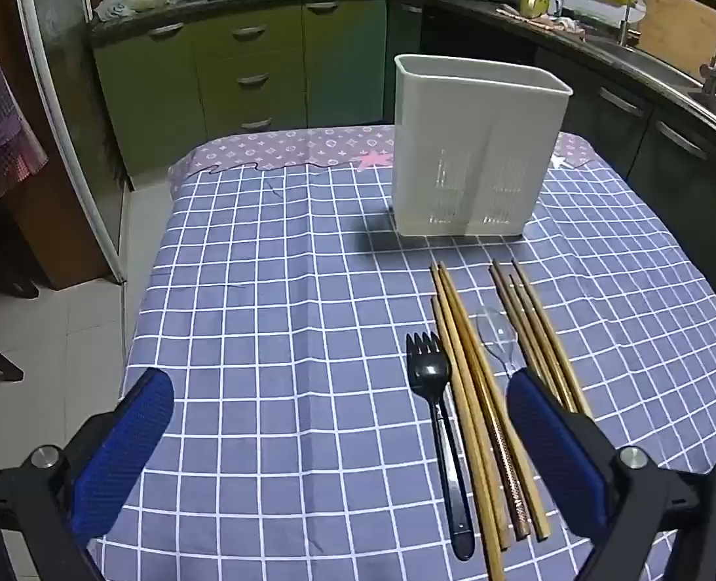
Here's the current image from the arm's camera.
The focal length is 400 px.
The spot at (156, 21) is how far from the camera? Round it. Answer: 1.15 metres
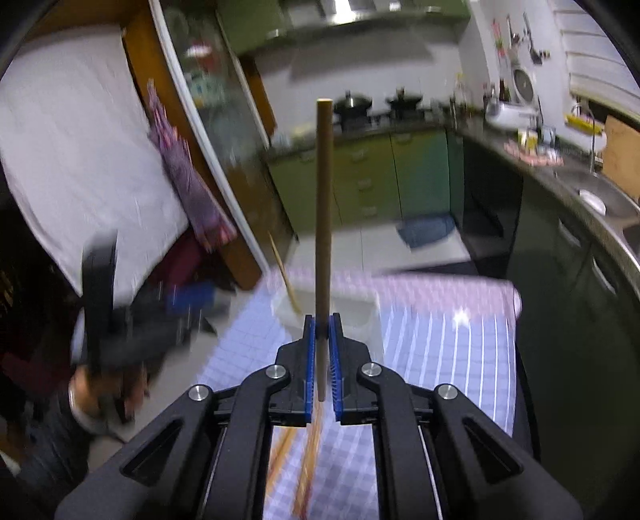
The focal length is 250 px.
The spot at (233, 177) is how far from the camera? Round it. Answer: 1.28 metres
